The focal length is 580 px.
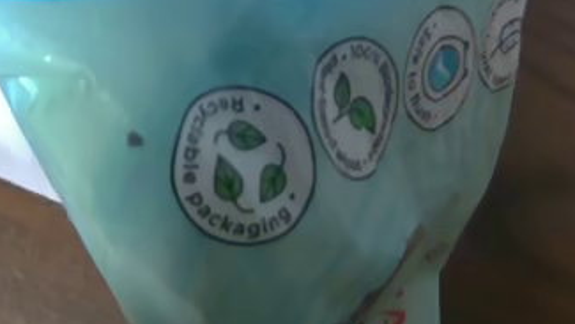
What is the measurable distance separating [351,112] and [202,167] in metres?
0.022

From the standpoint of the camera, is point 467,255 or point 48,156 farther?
point 467,255

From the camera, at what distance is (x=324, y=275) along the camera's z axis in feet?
0.242

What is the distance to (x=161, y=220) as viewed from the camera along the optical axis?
66 millimetres

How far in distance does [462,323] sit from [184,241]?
5.90 inches

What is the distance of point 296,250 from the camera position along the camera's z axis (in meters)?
0.071

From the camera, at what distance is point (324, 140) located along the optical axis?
7.3cm

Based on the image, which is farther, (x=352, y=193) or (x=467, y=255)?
(x=467, y=255)

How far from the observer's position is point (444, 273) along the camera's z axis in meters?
0.193

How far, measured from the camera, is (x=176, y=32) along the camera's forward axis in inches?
2.58

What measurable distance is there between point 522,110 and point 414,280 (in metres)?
0.128

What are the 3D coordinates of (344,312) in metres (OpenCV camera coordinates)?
(0.007, 0.019, 0.076)

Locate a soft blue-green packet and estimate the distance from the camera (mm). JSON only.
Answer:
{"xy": [255, 144], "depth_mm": 68}

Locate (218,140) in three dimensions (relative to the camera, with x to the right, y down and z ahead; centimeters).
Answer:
(-0.8, -0.2, 6.7)

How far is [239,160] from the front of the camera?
68 millimetres

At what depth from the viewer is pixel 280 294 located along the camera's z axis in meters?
0.071

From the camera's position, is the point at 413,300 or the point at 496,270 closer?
the point at 413,300
